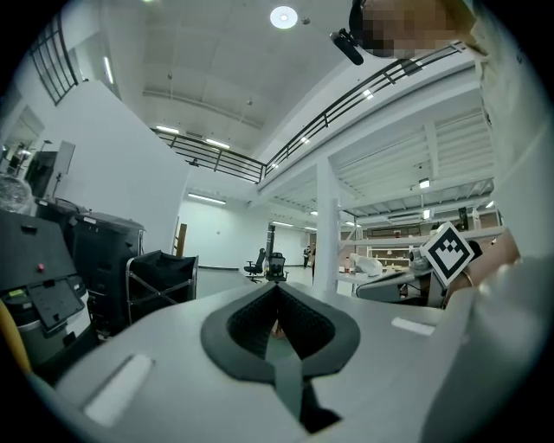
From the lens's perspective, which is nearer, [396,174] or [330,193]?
[330,193]

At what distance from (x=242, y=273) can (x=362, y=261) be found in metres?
3.766

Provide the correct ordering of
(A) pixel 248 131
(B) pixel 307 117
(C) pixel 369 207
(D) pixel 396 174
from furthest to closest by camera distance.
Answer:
1. (A) pixel 248 131
2. (B) pixel 307 117
3. (D) pixel 396 174
4. (C) pixel 369 207

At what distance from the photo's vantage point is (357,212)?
1.663 m

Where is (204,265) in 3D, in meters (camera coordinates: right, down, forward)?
(-2.359, 1.498, 3.820)

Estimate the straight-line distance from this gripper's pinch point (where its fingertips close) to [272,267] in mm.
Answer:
3890

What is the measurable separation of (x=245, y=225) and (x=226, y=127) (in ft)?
14.368

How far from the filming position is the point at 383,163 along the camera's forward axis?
71.99 inches

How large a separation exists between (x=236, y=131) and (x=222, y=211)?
3.738m

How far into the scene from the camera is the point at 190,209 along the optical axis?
3.832 metres

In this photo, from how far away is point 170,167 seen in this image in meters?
1.446

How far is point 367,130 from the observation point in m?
1.183

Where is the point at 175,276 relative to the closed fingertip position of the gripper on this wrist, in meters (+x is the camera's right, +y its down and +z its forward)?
(-0.735, 0.355, 0.642)

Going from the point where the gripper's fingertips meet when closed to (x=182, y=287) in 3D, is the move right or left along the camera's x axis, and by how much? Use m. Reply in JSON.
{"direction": "left", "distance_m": 0.687}

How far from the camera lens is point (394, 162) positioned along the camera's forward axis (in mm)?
1705

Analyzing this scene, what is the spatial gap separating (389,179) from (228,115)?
228.05 inches

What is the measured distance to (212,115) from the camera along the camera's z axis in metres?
4.140

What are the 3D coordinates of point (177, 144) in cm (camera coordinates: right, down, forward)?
(-282.9, -211.2, 286.7)

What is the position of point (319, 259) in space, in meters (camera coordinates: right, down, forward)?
(0.531, 0.496, 1.545)

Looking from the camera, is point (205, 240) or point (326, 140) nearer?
point (326, 140)

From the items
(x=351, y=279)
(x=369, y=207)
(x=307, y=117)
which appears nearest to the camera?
(x=351, y=279)

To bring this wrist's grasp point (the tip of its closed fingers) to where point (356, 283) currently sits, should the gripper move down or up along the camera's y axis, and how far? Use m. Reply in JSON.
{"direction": "down", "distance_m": 0.623}

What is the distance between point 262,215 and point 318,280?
12.890ft

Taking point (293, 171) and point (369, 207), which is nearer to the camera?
point (369, 207)

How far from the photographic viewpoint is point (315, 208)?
15.896 ft

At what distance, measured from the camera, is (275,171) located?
2.916 m

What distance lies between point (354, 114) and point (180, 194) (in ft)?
8.220
